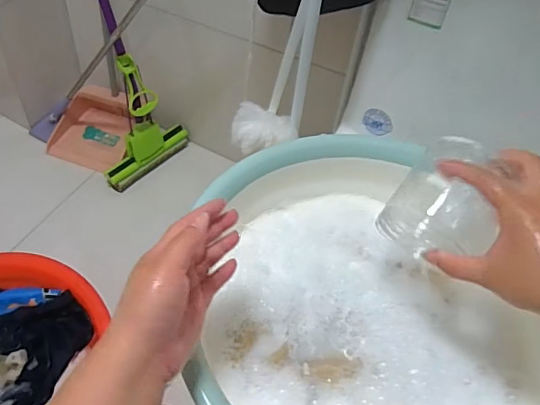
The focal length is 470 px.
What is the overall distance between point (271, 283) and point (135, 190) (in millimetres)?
834

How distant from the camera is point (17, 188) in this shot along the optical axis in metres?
1.274

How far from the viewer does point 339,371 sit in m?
0.494

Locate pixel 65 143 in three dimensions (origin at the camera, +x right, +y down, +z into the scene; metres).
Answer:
(-0.616, -0.175, 1.321)

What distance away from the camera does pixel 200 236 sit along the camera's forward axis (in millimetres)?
344

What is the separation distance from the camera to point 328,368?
1.621 feet

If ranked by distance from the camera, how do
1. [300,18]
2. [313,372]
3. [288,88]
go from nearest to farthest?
[313,372] < [300,18] < [288,88]

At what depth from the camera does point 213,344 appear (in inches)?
18.70

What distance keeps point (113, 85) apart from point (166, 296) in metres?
1.173

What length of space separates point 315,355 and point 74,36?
1266 mm

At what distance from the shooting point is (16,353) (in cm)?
79.9

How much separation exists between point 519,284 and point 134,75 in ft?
3.194

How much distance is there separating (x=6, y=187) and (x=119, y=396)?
3.952 feet

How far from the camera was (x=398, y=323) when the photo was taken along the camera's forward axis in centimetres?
52.8

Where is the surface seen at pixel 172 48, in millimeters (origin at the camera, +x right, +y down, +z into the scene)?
(-283, -442, 1298)

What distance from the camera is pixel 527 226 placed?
0.401 m

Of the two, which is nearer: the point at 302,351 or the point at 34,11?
the point at 302,351

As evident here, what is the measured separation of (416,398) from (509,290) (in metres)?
0.149

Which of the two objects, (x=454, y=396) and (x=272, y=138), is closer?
(x=454, y=396)

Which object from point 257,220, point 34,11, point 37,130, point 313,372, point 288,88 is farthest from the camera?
point 37,130

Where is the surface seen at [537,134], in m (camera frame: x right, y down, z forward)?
(0.362, -0.099, 0.747)

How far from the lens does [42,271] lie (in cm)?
89.0

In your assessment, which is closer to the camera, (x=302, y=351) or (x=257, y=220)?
(x=302, y=351)
